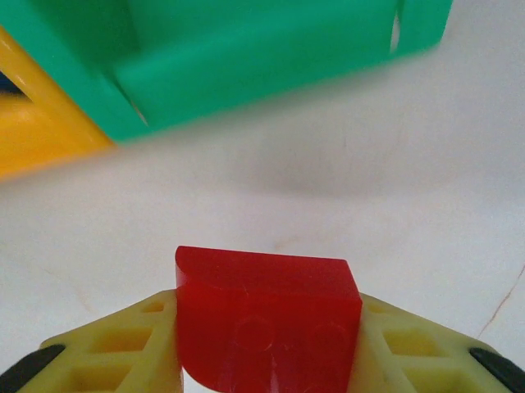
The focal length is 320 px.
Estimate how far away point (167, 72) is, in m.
0.099
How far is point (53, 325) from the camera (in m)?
0.172
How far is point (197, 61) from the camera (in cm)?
9.8
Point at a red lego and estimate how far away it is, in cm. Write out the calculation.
Location: (268, 322)
Opposite edges: (177, 317), (357, 332)
Size in pixels = √((357 - 177)² + (332 - 317)²) = 181 px
Real size ≈ 4.2 cm
Distance from the camera = focal length · real size / size in pixels = 320 · 4.2 / 181 = 7.4 cm
